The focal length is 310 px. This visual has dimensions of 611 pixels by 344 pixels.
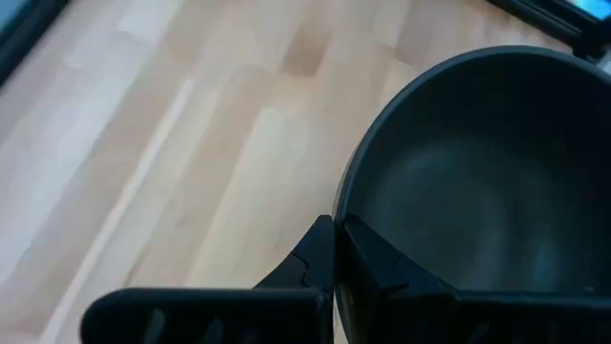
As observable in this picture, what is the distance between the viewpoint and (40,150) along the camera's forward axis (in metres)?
0.306

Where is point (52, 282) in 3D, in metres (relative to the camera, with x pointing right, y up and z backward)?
(-0.234, -0.098, -0.280)

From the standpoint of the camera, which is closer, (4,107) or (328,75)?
(4,107)

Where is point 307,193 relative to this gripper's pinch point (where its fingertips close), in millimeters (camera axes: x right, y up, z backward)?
(-11, -2, -256)

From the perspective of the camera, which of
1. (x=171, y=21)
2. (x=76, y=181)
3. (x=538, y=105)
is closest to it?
(x=538, y=105)

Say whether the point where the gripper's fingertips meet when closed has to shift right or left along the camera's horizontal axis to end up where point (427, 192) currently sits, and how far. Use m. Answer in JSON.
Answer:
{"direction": "right", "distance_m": 0.047}

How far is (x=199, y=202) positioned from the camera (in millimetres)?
332

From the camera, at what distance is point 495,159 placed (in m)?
0.153

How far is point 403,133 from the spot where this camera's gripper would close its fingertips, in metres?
0.055

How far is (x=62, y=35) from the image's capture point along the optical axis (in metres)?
0.340

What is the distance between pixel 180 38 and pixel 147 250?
0.829 ft

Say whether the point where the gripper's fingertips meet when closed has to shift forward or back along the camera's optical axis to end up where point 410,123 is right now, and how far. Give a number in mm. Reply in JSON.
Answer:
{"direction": "forward", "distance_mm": 23}

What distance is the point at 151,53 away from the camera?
36.2 centimetres

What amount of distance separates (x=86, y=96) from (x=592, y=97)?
1.365 feet

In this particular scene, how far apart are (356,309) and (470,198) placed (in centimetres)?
10.4

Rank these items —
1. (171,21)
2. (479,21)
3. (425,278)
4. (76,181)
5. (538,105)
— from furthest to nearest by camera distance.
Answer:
(479,21) > (171,21) > (76,181) > (538,105) > (425,278)

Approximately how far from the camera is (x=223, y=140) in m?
0.356

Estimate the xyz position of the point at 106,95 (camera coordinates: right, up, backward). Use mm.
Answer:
(-222, 88, -336)

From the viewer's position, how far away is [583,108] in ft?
0.445

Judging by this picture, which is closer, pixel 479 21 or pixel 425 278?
pixel 425 278

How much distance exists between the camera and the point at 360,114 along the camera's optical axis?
1.356 feet

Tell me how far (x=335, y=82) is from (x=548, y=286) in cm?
33.2

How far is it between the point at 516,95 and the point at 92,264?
1.175 feet

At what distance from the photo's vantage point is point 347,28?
44.7cm

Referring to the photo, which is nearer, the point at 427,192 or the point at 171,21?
the point at 427,192

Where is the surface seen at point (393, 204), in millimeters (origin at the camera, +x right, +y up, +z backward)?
(40, -13, -145)

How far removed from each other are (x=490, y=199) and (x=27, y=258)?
377 millimetres
